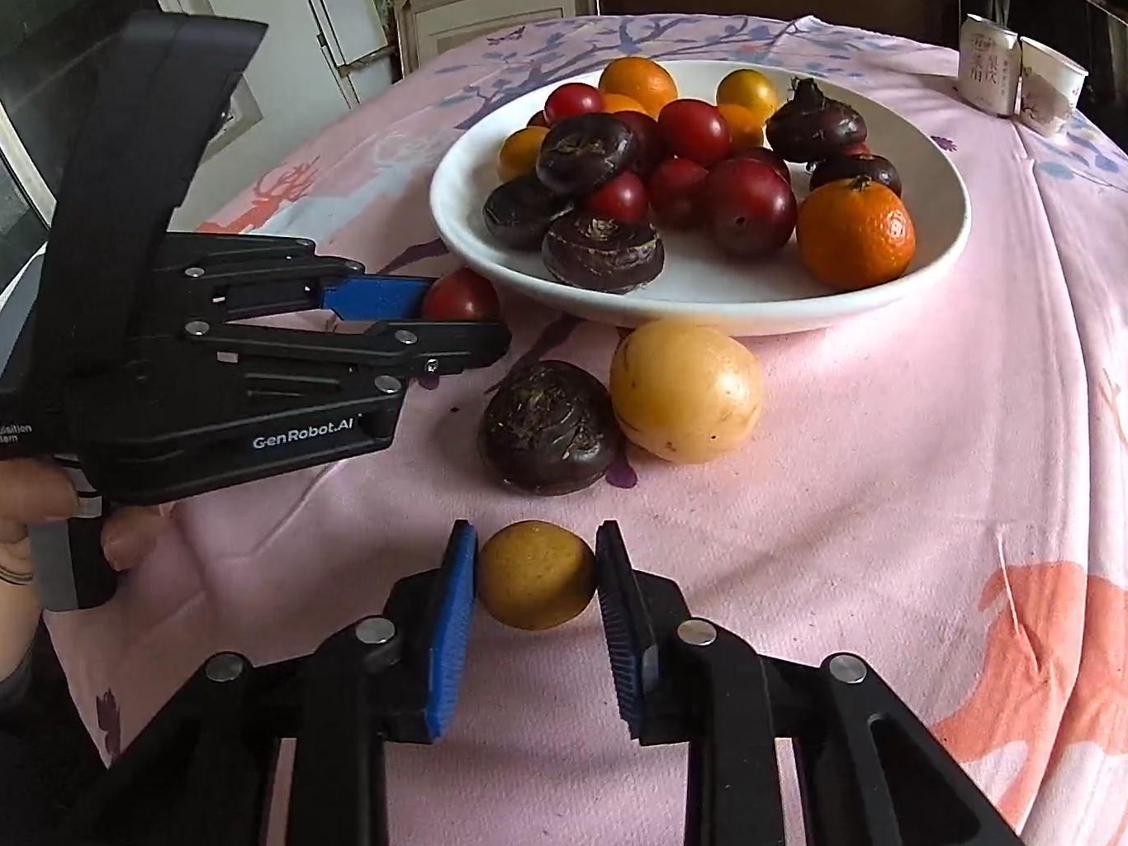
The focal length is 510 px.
In the real world, how wide is the yellow fruit at pixel [688, 387]? [cm] Roughly is fine.

4

quick check: the orange fruit at pixel [853, 226] or the plate closer to cam?

orange fruit

closest to cam between the yellow fruit at pixel [688, 387] and the red tomato at pixel [692, 125]?

yellow fruit

